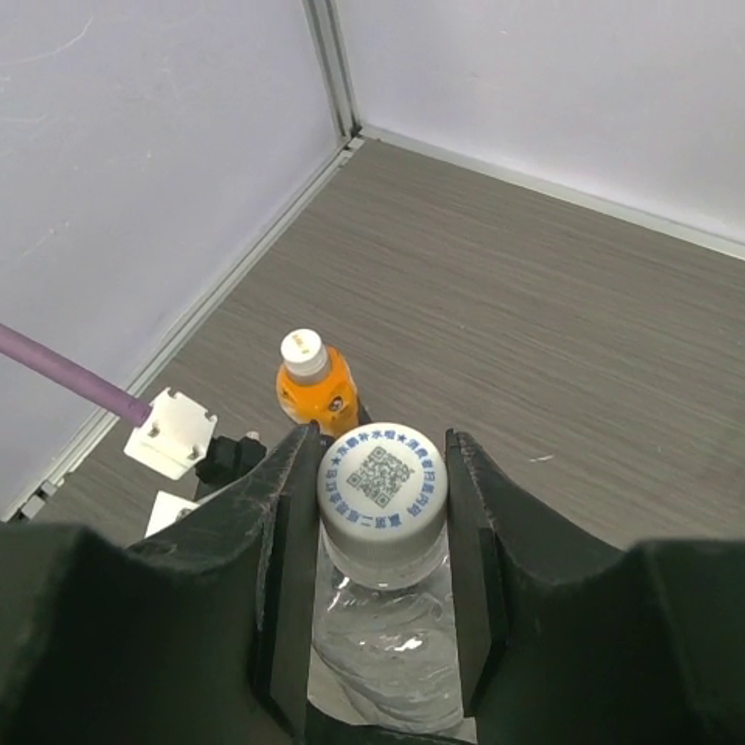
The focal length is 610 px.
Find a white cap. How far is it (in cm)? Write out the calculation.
Position in the image: (382, 486)
Opposite edges: (375, 576), (387, 423)
Span in the image = sqrt((387 - 375)^2 + (576 - 423)^2) = 153 px
True span ≈ 3.3 cm
Depth = focal length * true span / span in the image = 610 * 3.3 / 153 = 13.2 cm
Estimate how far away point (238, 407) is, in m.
0.67
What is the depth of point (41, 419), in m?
0.68
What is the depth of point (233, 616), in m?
0.06
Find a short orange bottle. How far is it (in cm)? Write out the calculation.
Position in the image: (315, 393)
Opposite edges: (277, 383), (354, 383)
Span in the image = 354 - 277 = 77 px
True span ≈ 5.8 cm
Depth = focal length * true span / span in the image = 610 * 5.8 / 77 = 45.9 cm
